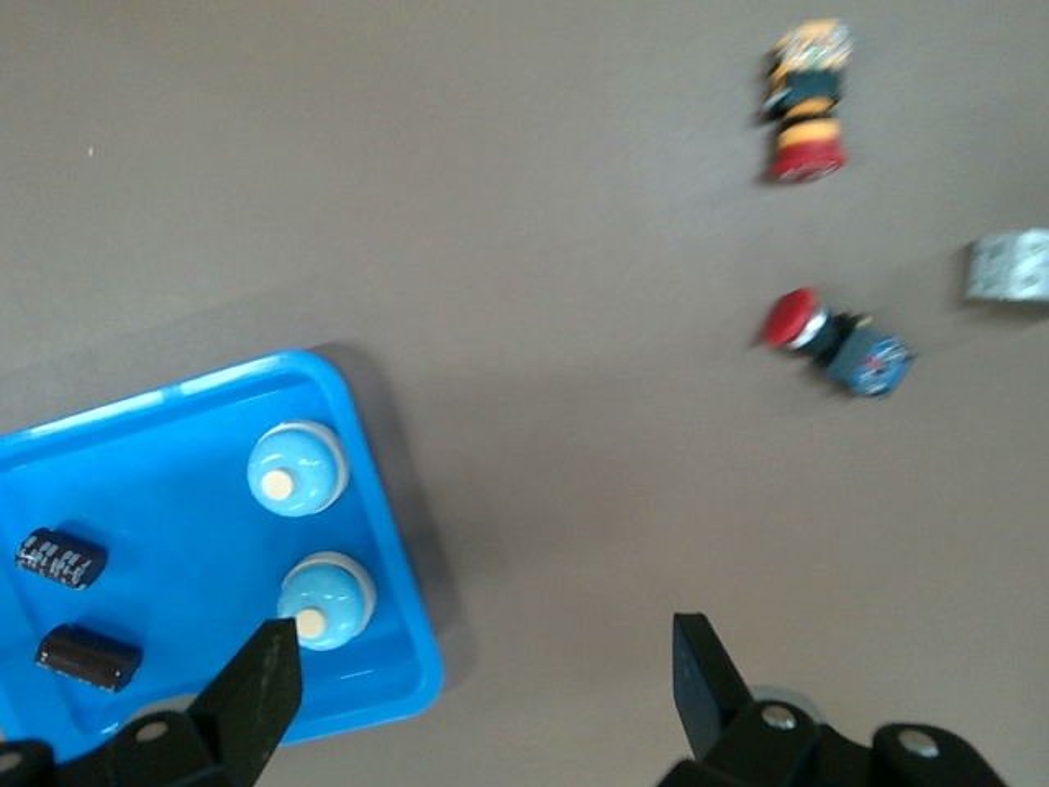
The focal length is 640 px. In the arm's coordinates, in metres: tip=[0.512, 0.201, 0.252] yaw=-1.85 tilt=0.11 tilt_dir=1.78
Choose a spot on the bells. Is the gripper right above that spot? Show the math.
Bells: at (297, 464)
Where the gripper would land: (545, 420)
Error right in the picture ≈ -0.154 m
Error up in the picture ≈ -0.021 m
Picture right, in the arm's axes = (cos(yaw), sin(yaw)) = (cos(-1.85), sin(-1.85)) = (-0.276, -0.961)
Picture up, in the arm's axes = (-sin(yaw), cos(yaw)) = (0.961, -0.276)
Move = error right × picture right + error up × picture up = -0.154 × (-0.276, -0.961) + (-0.021) × (0.961, -0.276) = (0.022, 0.154) m
Goal = tip + move = (0.512, 0.201) + (0.022, 0.154) = (0.534, 0.355) m
Distance to move = √(0.022² + 0.154²) = 0.156 m
Lined up (within 0.02 m)? 0.156 ≥ 0.02, so no
